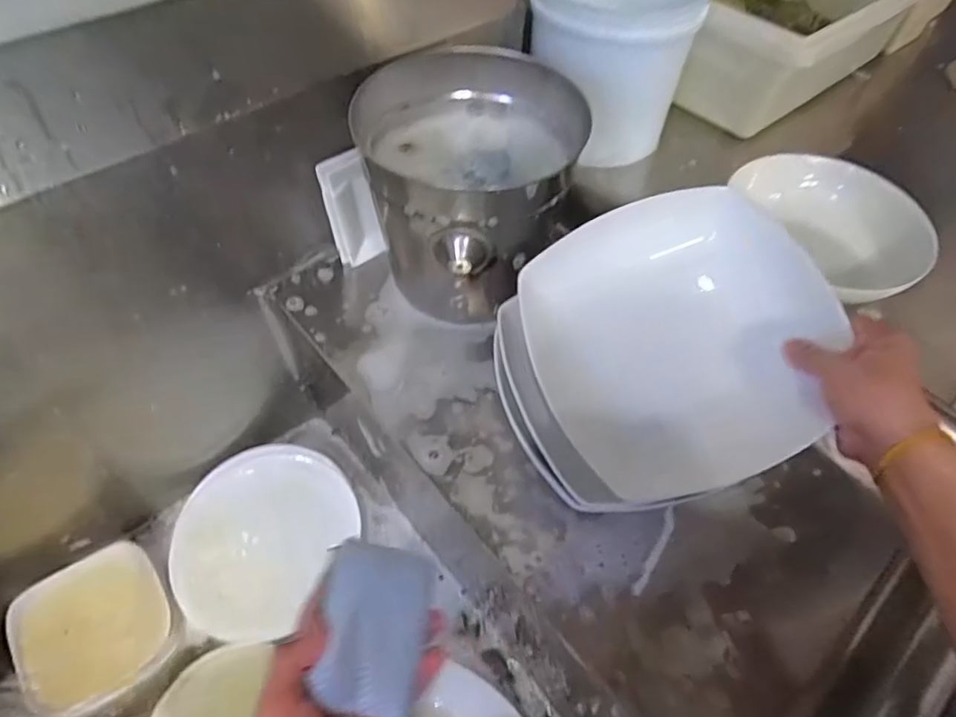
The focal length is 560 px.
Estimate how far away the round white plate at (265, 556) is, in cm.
70.0
